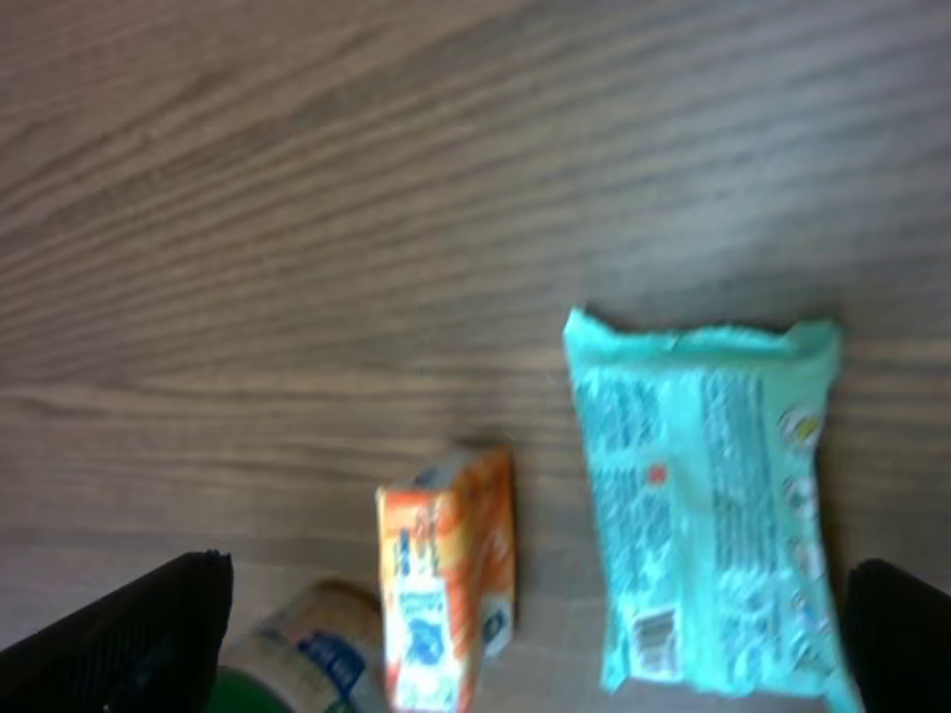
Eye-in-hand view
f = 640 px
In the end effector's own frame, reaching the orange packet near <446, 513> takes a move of 27 mm left, 49 mm down and 79 mm forward.
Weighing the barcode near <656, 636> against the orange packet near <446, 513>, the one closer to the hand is the orange packet.
